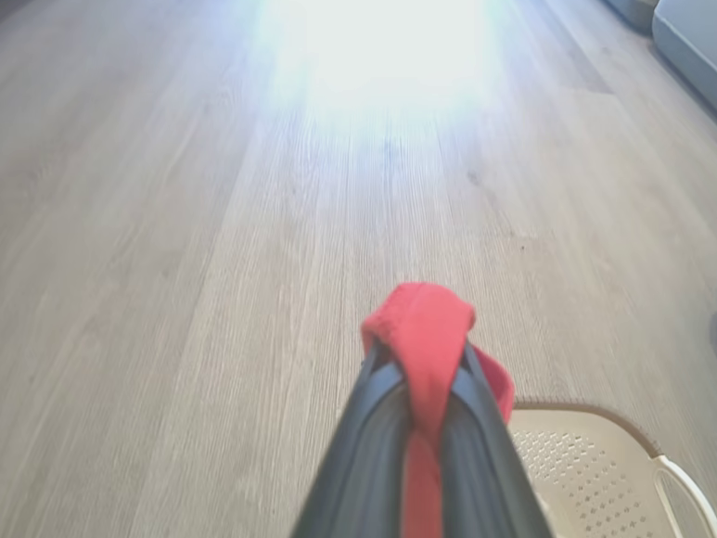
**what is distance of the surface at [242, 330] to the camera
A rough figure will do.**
0.62 m

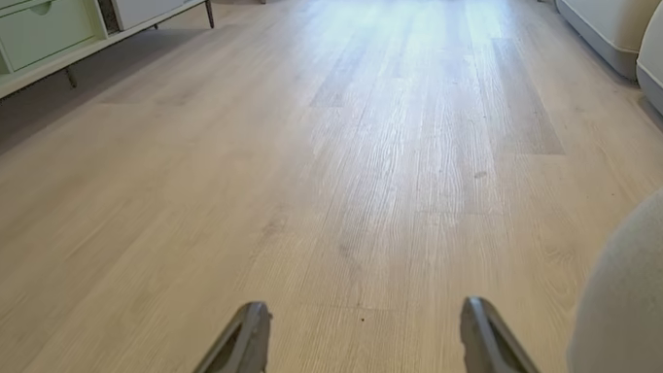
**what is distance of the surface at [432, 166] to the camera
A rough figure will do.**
1.20 m

